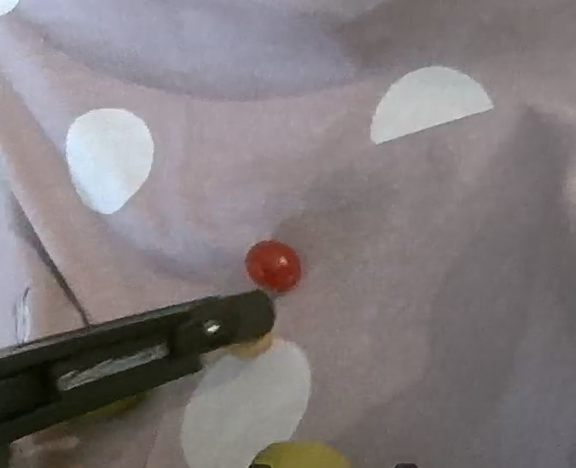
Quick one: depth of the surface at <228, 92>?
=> 317 mm.
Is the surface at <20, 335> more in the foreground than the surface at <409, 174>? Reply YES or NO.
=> NO.
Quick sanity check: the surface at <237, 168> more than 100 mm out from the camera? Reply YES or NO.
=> YES.
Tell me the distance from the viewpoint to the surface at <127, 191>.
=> 314 mm.
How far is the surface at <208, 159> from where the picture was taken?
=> 308 mm.
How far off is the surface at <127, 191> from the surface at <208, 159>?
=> 54 mm.
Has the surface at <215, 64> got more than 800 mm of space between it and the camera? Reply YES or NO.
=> NO.
